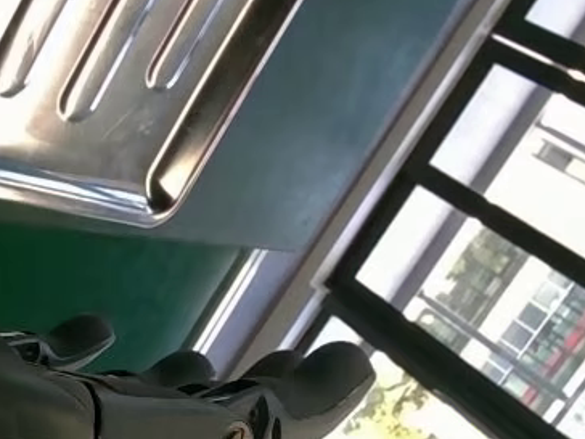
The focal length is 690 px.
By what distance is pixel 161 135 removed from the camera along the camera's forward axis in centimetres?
32.8

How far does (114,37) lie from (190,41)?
47mm

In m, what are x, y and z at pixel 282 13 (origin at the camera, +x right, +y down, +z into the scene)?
(-0.006, -0.102, 0.341)

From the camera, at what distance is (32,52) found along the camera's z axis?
241mm

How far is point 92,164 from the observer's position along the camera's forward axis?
298 mm

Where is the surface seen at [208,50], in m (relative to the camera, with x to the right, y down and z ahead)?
(-0.040, -0.080, 0.321)

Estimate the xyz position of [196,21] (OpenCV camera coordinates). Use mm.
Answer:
(-44, -89, 305)

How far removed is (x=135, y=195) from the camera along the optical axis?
0.333m

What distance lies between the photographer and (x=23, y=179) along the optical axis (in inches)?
10.45

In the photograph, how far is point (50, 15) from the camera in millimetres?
238

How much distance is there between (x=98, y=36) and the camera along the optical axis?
0.263 meters

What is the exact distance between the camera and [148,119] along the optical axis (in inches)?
12.37

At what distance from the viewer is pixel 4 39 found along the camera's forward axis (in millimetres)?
227
